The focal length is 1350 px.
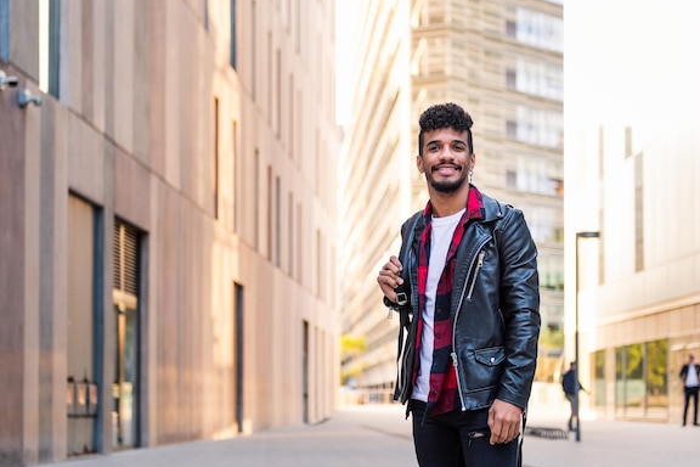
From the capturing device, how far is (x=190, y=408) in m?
22.4

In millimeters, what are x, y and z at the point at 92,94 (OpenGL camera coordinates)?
(-3085, 1670, -16193)

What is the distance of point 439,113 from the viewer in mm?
4004

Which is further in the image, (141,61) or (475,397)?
(141,61)

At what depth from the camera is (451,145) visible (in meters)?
3.97

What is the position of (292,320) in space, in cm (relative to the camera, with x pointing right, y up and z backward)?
(-167, -252, -3913)

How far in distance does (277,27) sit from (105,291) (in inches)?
836

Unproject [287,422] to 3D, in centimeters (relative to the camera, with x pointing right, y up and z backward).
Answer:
(-170, -515, -3682)

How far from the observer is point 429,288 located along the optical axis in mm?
3944

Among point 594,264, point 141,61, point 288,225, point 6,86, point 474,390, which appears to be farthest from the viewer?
point 594,264

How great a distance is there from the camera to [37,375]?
13.7 meters

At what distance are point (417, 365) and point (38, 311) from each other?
1052cm

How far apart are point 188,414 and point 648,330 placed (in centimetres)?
2130

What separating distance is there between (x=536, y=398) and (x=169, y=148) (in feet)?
175

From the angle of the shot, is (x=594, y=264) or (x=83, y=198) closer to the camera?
(x=83, y=198)

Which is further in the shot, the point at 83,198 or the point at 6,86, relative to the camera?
the point at 83,198

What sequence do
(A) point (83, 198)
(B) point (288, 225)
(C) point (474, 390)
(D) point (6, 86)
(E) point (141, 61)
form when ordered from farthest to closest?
(B) point (288, 225) → (E) point (141, 61) → (A) point (83, 198) → (D) point (6, 86) → (C) point (474, 390)

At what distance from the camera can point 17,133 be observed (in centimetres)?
1330

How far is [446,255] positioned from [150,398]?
16.0 metres

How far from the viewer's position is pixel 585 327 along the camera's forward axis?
4919cm

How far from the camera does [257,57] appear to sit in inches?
1288

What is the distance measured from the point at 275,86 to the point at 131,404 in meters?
18.6

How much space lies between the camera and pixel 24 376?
13.3m
